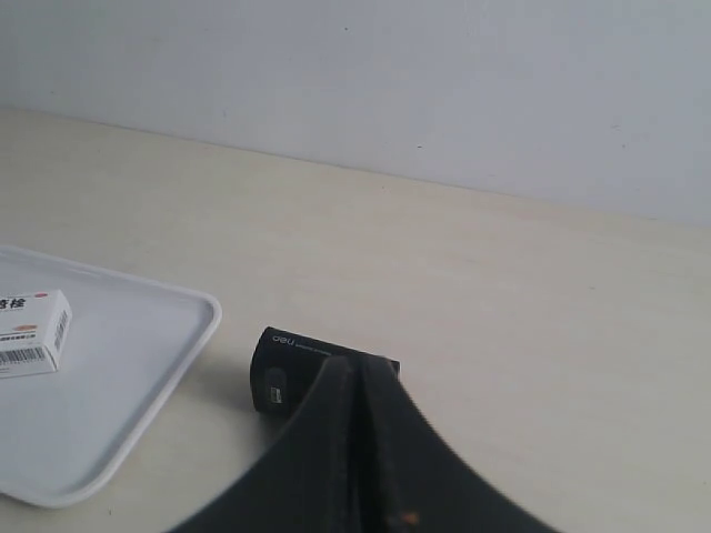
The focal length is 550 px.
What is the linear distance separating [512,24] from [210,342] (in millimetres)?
394

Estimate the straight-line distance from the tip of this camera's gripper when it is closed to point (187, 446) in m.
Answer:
0.29

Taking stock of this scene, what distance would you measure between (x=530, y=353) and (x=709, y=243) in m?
0.28

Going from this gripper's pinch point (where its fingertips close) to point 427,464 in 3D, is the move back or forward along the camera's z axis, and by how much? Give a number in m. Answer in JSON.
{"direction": "back", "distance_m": 0.044}

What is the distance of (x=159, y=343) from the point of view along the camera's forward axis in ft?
1.42

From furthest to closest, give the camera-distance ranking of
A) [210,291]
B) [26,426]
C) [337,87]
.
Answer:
[337,87], [210,291], [26,426]

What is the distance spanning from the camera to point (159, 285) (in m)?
0.48

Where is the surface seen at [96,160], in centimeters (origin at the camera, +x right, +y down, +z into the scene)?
(-30.9, -10.2, 66.2)

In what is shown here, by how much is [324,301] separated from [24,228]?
0.32 m

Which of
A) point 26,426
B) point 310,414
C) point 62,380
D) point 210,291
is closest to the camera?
point 310,414

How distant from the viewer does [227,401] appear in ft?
1.29

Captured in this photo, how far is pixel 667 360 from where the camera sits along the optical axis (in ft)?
1.45

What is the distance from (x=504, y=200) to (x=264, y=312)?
313 millimetres

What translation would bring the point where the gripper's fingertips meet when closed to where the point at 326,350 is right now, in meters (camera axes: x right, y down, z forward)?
(-0.019, 0.033, 0.229)

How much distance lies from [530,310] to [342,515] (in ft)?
1.47

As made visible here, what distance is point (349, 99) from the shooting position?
0.61 meters

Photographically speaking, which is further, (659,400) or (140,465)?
(659,400)

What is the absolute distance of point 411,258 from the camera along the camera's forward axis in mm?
534

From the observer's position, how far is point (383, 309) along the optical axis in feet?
1.56

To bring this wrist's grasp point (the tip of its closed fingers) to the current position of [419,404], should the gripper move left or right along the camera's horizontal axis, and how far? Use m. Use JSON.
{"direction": "right", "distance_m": 0.046}

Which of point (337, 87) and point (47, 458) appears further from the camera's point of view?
point (337, 87)

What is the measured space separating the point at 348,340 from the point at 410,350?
0.167 feet

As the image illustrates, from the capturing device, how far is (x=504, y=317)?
47.4 centimetres

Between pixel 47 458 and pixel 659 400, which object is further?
pixel 659 400

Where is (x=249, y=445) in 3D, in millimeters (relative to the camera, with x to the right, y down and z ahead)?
(-70, 134, 367)

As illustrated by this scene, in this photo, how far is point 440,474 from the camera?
0.07 meters

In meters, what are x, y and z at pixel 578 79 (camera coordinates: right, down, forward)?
(0.215, -0.159, 0.530)
